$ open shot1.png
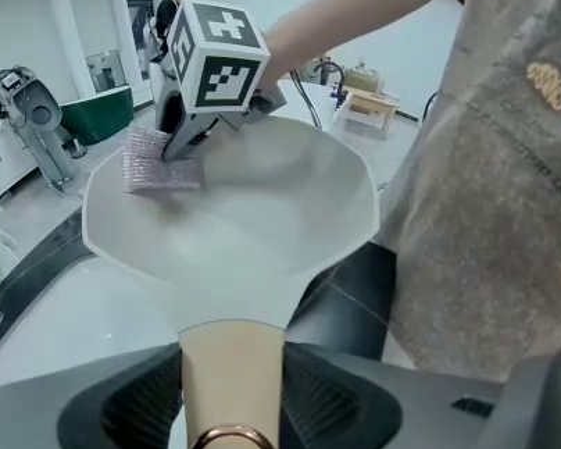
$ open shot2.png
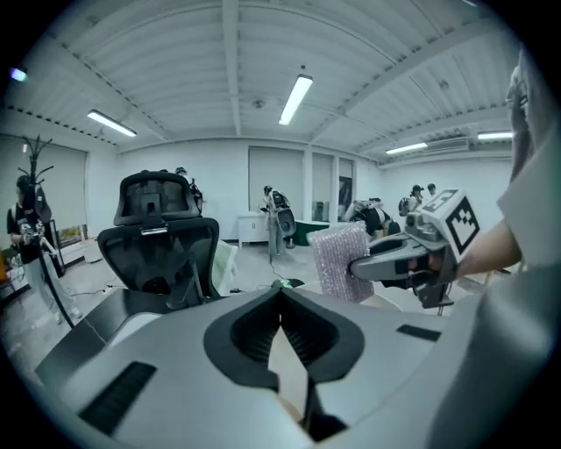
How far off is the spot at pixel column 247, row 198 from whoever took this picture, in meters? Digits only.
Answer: 3.31
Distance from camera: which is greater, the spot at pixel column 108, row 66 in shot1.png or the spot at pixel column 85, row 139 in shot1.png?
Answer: spot at pixel column 108, row 66 in shot1.png
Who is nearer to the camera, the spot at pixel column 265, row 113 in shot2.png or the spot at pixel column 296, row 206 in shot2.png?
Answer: spot at pixel column 265, row 113 in shot2.png
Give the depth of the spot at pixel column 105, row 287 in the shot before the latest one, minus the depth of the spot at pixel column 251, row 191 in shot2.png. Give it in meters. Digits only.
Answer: -3.20
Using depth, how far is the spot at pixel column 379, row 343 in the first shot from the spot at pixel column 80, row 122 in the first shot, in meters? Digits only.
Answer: 3.22
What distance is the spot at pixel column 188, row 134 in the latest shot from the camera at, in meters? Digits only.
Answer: 2.47
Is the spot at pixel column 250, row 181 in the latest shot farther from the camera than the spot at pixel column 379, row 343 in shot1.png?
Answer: Yes.
